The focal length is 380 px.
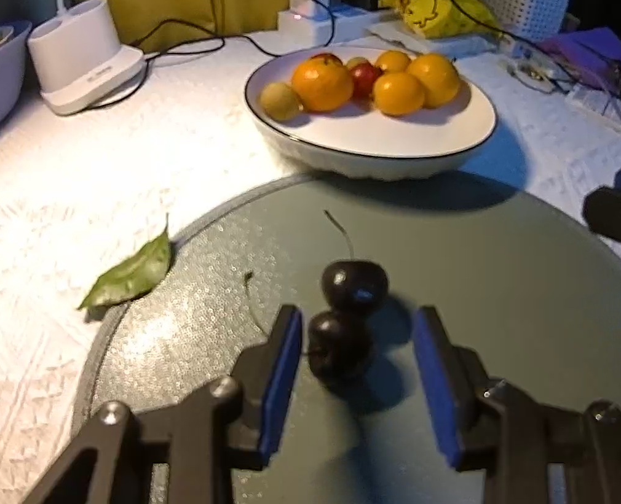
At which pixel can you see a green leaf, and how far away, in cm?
(133, 273), 17.1 cm

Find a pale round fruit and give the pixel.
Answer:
[281, 102]

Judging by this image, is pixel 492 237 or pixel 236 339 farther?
pixel 492 237

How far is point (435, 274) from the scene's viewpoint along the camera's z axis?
0.179 m

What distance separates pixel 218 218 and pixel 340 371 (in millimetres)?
109

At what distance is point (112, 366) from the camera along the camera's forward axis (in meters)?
0.143

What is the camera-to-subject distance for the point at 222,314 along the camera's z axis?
163 millimetres

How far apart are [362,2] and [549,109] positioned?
254mm

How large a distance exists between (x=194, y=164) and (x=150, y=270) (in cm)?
8.5

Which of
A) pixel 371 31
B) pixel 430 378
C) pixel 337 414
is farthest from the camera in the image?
pixel 371 31

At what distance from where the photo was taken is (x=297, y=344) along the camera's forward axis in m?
0.112

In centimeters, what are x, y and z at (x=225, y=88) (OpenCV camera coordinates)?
(-7.6, -13.8, 29.7)

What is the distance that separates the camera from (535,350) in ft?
0.495

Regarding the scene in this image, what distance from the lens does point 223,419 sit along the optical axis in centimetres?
7.6

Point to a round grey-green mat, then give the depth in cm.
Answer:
(511, 294), 17.1 cm

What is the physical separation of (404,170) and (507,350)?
0.350 feet

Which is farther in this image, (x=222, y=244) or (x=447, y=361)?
(x=222, y=244)

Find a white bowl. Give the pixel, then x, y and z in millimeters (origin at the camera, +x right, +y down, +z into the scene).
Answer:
(419, 141), at (73, -75, 240)

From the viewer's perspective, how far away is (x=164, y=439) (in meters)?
0.072

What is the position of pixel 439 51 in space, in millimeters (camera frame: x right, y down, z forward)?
(134, -215, 344)

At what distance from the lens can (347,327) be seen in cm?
13.5
